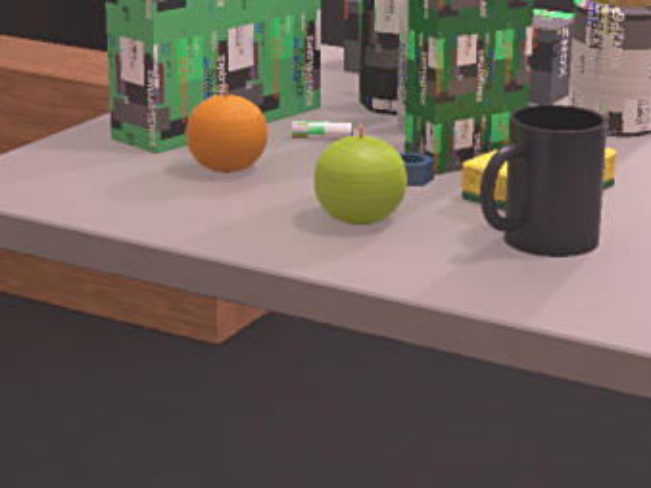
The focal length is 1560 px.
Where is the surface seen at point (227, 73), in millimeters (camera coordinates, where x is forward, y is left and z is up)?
(1297, 81, 141)

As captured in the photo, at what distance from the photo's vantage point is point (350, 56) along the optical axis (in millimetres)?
1505

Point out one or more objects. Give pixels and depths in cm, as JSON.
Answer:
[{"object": "mug", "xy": [550, 181], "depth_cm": 103.8}, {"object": "jar", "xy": [621, 50], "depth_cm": 128.8}]

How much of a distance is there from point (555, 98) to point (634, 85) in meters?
0.128

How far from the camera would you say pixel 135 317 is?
9.552 feet

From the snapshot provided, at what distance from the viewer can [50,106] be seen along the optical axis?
2854 mm

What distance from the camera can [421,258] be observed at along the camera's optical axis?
1.053 metres

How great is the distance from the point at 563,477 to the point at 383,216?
1387 mm

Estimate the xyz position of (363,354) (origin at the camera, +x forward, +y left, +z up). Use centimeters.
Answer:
(280.4, -6.9, -19.8)

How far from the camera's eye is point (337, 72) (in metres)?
1.512

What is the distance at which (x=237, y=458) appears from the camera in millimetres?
2449

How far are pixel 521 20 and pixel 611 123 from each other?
0.151 meters

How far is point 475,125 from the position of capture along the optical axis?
1.224 metres

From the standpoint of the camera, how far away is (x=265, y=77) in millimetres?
1331
